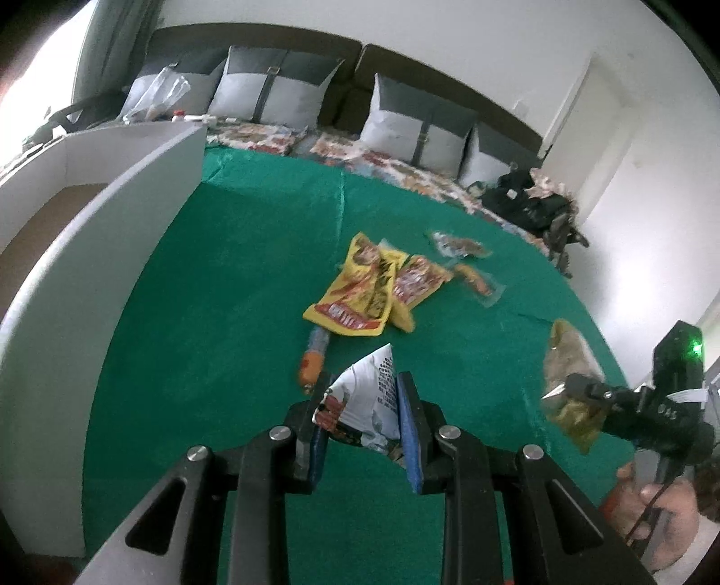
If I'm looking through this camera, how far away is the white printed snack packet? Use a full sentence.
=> The z-distance from the camera to the white printed snack packet is 10.3 centimetres.
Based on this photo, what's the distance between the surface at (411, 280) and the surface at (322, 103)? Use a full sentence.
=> The surface at (411, 280) and the surface at (322, 103) sit about 127.2 centimetres from each other.
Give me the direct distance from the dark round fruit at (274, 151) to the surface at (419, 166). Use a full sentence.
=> I'd need a view that shows the dark round fruit, and this one doesn't.
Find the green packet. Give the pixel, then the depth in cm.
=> The camera can't see the green packet from here.
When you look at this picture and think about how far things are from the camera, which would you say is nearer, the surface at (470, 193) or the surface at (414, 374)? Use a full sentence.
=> Between the surface at (470, 193) and the surface at (414, 374), the one closer to the camera is the surface at (414, 374).
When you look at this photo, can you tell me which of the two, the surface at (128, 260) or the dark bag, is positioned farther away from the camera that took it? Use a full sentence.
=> From the camera's viewpoint, the farther of the surface at (128, 260) and the dark bag is the dark bag.
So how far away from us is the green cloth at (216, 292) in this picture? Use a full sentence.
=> As far as I can tell, the green cloth at (216, 292) is 23.0 centimetres from the camera.
